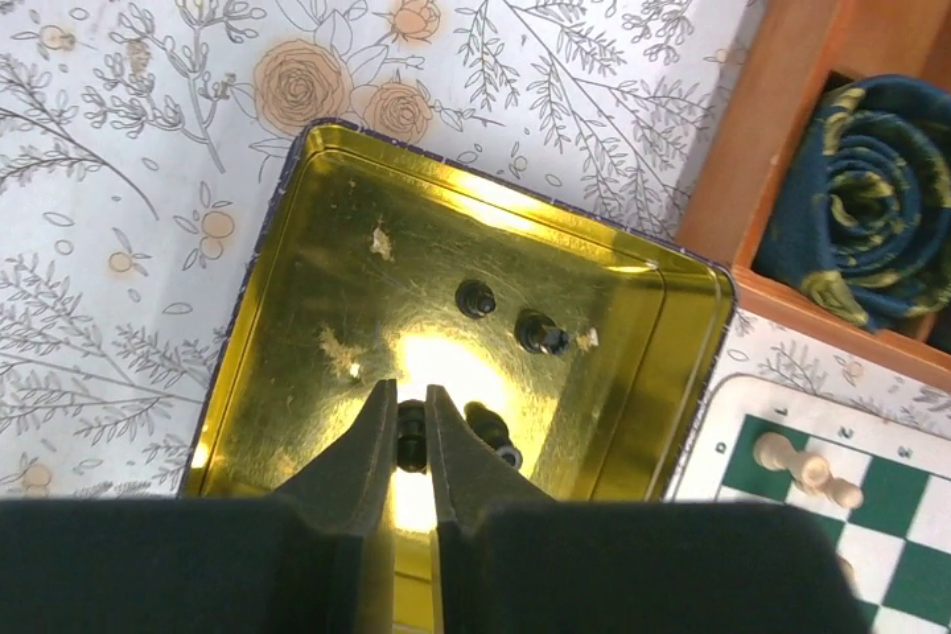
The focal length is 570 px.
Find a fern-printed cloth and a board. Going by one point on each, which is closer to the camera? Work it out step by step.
Fern-printed cloth: at (875, 225), depth ≈ 22.8 cm
Board: at (905, 538), depth ≈ 28.8 cm
Comparison: 22.8 < 28.8
Answer: fern-printed cloth
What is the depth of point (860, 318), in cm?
19.8
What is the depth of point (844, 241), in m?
0.232
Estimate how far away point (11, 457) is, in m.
0.233
